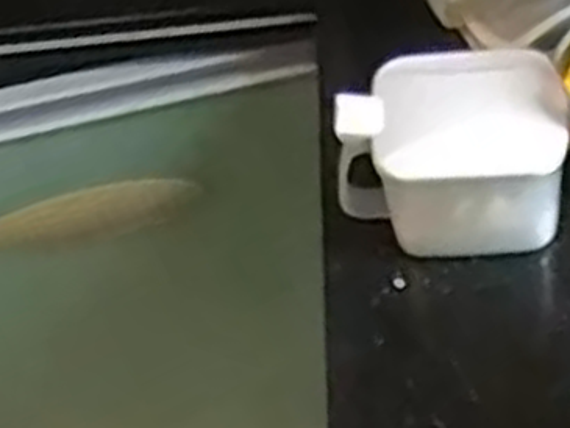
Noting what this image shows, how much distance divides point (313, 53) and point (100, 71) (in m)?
0.139

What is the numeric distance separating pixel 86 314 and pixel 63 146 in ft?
0.882

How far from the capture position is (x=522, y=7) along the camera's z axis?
2.140ft

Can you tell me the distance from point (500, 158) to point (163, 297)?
22.65 inches

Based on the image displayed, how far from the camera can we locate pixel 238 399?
47.94 inches

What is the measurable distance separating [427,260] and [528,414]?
10.1 cm

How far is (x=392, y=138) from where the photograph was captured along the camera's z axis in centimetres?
53.7

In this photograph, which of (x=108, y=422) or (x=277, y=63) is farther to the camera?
(x=108, y=422)

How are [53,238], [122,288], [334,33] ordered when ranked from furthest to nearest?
1. [122,288]
2. [53,238]
3. [334,33]

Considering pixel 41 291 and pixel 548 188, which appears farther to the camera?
pixel 41 291

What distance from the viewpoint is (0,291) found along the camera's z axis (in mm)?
983

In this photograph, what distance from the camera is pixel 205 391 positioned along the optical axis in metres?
1.195

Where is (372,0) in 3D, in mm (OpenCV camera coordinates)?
(56, -136, 726)

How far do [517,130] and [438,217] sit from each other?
0.069m

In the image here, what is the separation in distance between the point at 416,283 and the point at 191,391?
63.1 centimetres

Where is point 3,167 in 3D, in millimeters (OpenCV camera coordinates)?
(-190, -31, 819)

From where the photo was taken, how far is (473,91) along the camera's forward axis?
1.755 feet

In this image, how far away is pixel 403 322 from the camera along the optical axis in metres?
0.574

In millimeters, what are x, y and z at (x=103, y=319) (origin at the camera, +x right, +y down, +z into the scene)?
(-161, 96, 1056)

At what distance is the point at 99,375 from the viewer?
1130 mm

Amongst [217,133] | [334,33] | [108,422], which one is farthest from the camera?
[108,422]

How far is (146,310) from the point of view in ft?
3.457

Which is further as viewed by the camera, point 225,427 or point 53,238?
point 225,427
